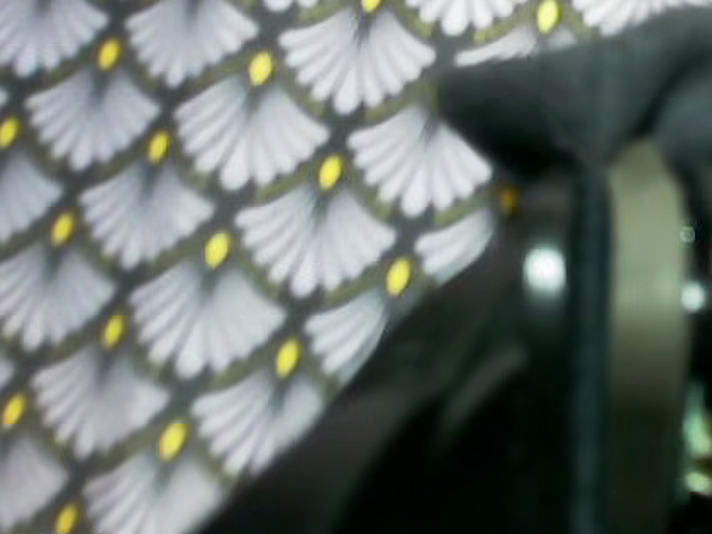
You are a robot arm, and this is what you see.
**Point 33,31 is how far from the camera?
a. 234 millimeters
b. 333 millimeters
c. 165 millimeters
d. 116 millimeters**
a. 234 millimeters

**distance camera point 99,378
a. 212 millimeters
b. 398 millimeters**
a. 212 millimeters

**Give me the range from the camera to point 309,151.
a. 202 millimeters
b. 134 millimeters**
a. 202 millimeters

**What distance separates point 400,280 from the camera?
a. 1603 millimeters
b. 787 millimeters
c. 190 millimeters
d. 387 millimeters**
c. 190 millimeters

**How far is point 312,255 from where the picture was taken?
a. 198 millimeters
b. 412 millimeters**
a. 198 millimeters

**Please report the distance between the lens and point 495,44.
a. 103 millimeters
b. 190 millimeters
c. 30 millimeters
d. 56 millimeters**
b. 190 millimeters

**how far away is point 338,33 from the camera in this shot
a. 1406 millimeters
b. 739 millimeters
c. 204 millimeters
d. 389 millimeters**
c. 204 millimeters

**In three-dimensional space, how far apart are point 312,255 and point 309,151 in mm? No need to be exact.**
22 millimeters

